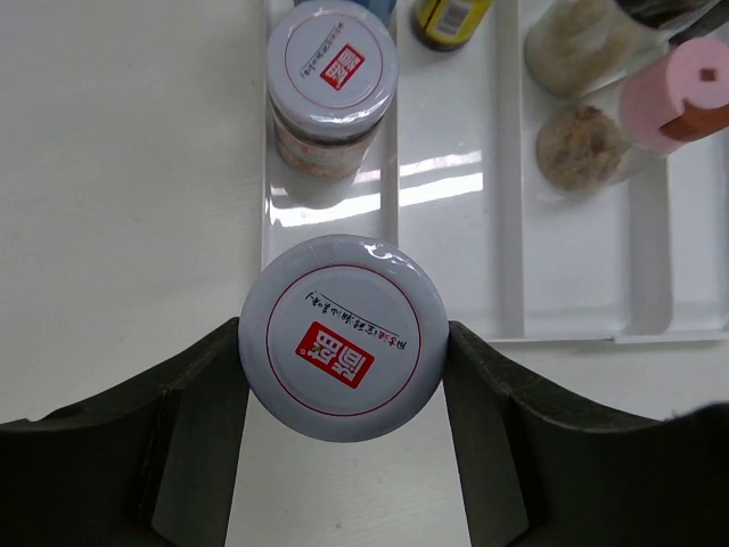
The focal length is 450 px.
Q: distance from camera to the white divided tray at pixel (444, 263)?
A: Approximately 11.9 inches
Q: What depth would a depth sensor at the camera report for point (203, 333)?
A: Approximately 11.0 inches
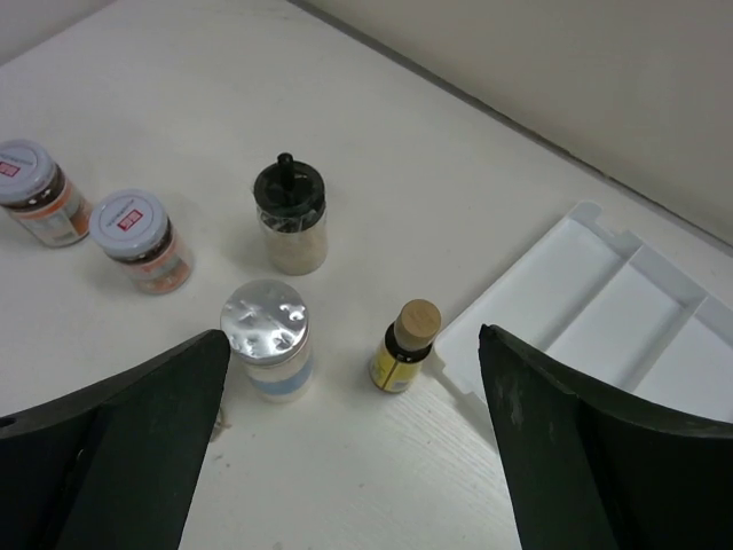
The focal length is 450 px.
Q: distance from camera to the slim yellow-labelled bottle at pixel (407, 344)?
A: Approximately 12.5 inches
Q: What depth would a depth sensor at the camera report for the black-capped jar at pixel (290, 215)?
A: Approximately 15.0 inches
